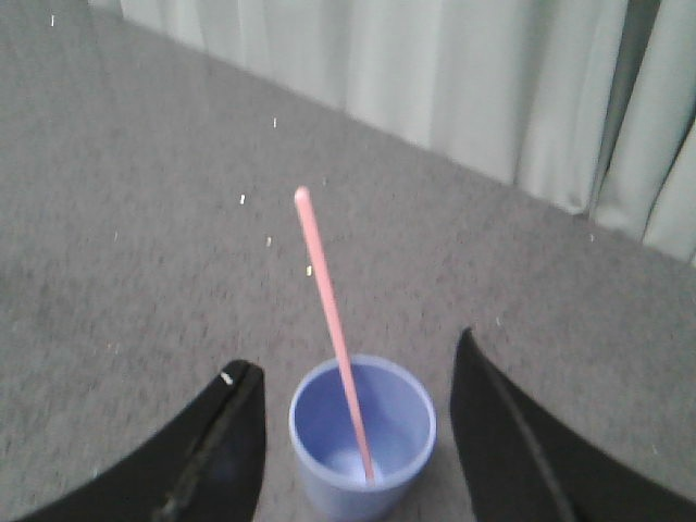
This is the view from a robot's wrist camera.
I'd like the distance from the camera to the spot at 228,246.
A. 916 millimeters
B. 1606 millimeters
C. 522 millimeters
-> C
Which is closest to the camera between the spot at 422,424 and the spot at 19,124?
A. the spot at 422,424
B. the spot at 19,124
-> A
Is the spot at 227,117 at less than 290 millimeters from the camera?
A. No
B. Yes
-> A
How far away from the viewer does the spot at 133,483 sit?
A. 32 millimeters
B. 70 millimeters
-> B
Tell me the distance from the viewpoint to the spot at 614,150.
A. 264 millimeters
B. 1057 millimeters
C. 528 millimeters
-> C
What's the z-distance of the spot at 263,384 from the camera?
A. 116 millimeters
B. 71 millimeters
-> A
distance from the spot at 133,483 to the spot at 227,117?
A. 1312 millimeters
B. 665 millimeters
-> B
